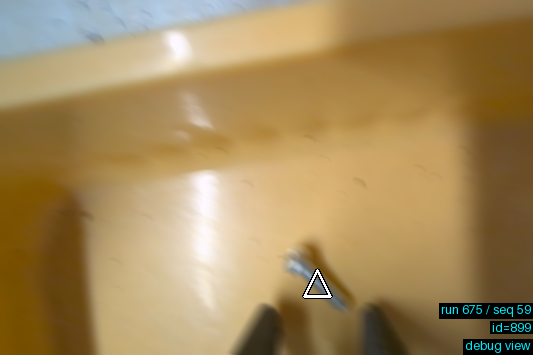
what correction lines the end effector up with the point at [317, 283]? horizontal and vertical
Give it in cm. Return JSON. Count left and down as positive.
{"left_cm": -0.4, "down_cm": -1.2}

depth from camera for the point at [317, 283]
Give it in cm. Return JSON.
{"value_cm": 9.5}

